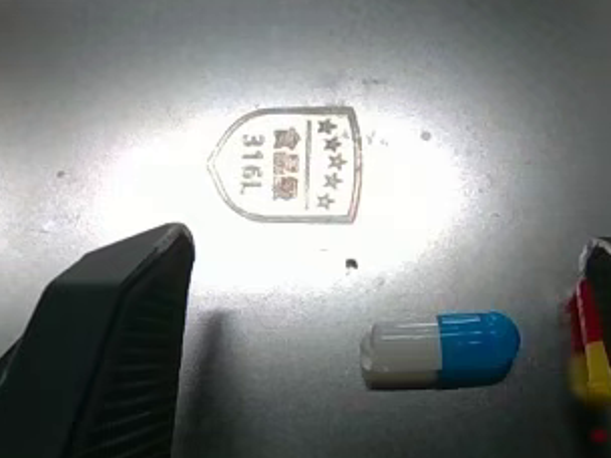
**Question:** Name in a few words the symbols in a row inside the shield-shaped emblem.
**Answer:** Five stars

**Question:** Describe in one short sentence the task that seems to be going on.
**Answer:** The gripper seems to be getting ready to pick up a capsule from a metal surface.

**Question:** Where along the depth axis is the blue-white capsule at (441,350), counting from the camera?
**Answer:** Roughly 11.1 centimeters from the viewpoint.

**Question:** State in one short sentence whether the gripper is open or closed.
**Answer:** The gripper is open.

